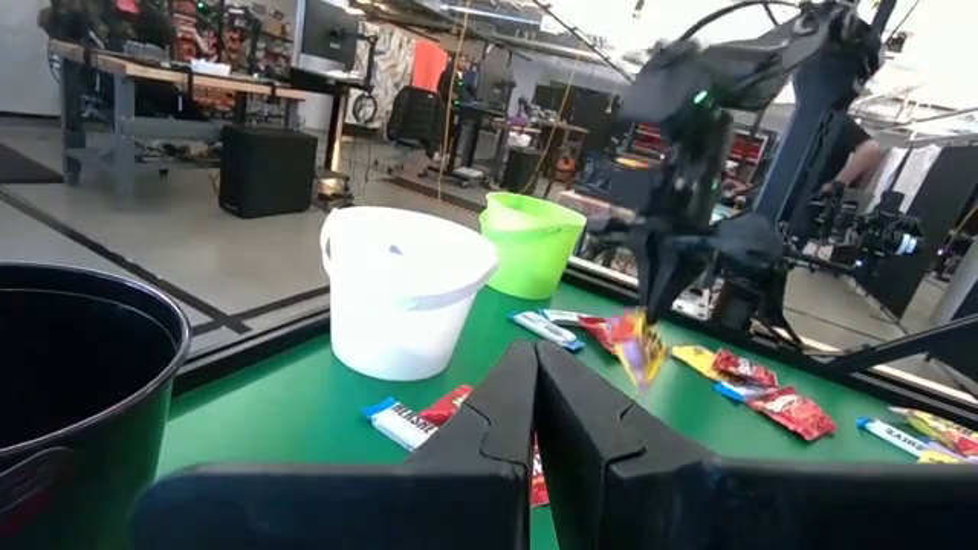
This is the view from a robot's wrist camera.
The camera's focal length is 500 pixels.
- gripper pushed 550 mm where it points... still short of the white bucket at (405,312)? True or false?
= False.
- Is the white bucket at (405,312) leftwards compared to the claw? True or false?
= True.
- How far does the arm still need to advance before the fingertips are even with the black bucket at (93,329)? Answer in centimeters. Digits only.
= 12.4
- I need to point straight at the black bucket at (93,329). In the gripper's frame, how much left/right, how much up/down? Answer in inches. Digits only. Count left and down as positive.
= 8.2, 2.0
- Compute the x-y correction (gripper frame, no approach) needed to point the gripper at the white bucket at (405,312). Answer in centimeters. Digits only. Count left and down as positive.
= 7.9, 10.1
